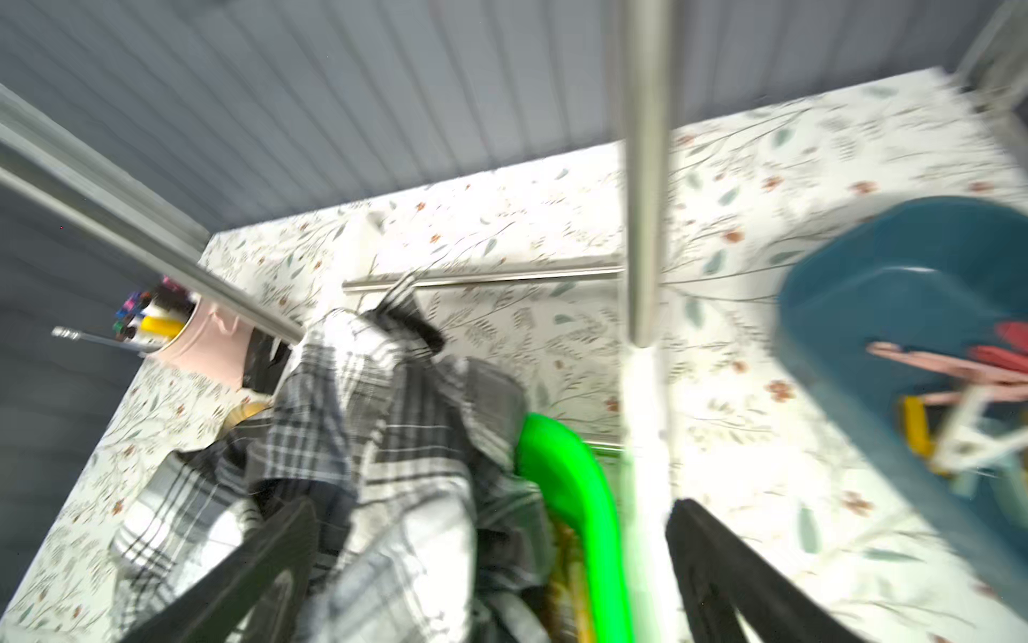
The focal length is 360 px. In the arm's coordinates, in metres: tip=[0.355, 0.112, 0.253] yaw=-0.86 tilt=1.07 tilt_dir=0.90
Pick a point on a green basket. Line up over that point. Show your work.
Green basket: at (558, 465)
Where the gripper would land: (578, 548)
Gap right in the image ≈ -0.008 m
Gap up in the image ≈ 0.044 m
Image right, in the arm's axes = (cos(yaw), sin(yaw)) = (cos(-0.86), sin(-0.86)) = (0.652, -0.758)
Image up, in the arm's axes = (-sin(yaw), cos(yaw)) = (0.758, 0.652)
Move = gap right × image right + gap up × image up = -0.008 × (0.652, -0.758) + 0.044 × (0.758, 0.652) = (0.028, 0.035) m
Target = tip + move = (0.355, 0.112) + (0.028, 0.035) = (0.383, 0.147) m
Distance to move = √(0.028² + 0.035²) = 0.045 m
Lined up already (within 0.02 m)? 0.045 ≥ 0.02, so no
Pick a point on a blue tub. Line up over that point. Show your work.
Blue tub: at (919, 279)
Where the gripper would land: (578, 548)
Gap right in the image ≈ 0.278 m
Gap up in the image ≈ 0.173 m
Image right, in the arm's axes = (cos(yaw), sin(yaw)) = (cos(-0.86), sin(-0.86)) = (0.652, -0.758)
Image up, in the arm's axes = (-sin(yaw), cos(yaw)) = (0.758, 0.652)
Move = gap right × image right + gap up × image up = 0.278 × (0.652, -0.758) + 0.173 × (0.758, 0.652) = (0.312, -0.098) m
Target = tip + move = (0.355, 0.112) + (0.312, -0.098) = (0.667, 0.014) m
Distance to move = √(0.312² + (-0.098)²) = 0.327 m
Lined up already (within 0.02 m)? 0.327 ≥ 0.02, so no
